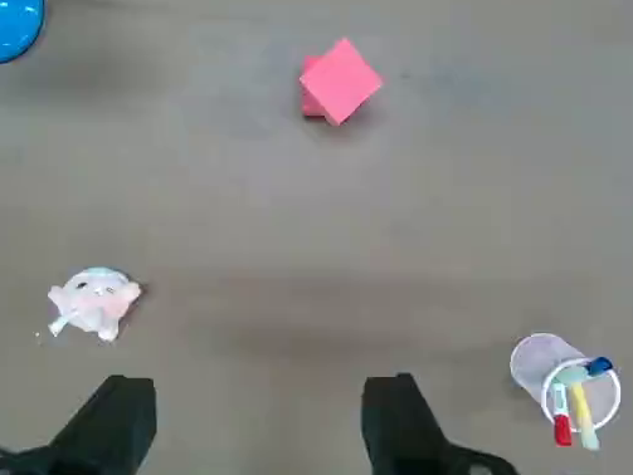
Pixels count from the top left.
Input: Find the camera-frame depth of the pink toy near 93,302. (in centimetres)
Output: about 54.9 centimetres
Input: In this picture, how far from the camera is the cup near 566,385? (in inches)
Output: about 21.8 inches
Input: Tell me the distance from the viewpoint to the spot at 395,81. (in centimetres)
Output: about 59.9 centimetres
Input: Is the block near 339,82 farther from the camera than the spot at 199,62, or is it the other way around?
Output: the spot at 199,62
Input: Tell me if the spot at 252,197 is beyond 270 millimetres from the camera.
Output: yes
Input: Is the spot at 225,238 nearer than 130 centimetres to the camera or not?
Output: yes
